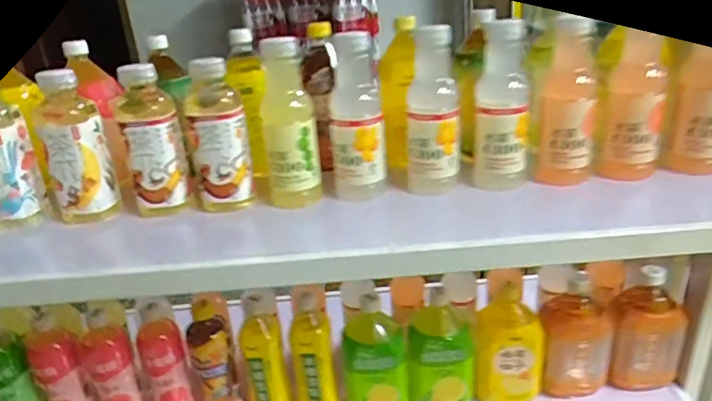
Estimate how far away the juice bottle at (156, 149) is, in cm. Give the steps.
Edge pixels: (133, 64), (171, 213)
Actual span ~ 18.6 cm
Apparent span = sqrt((171 - 133)**2 + (213 - 64)**2) = 154 px
Focal length ~ 510 px
Distance = focal length * actual span / apparent span = 510 * 18.6 / 154 = 61.6 cm
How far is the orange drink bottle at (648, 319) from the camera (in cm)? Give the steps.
Edge pixels: (652, 264), (644, 390)
Actual span ~ 19.4 cm
Apparent span = sqrt((652 - 644)**2 + (390 - 264)**2) = 126 px
Distance = focal length * actual span / apparent span = 510 * 19.4 / 126 = 78.5 cm
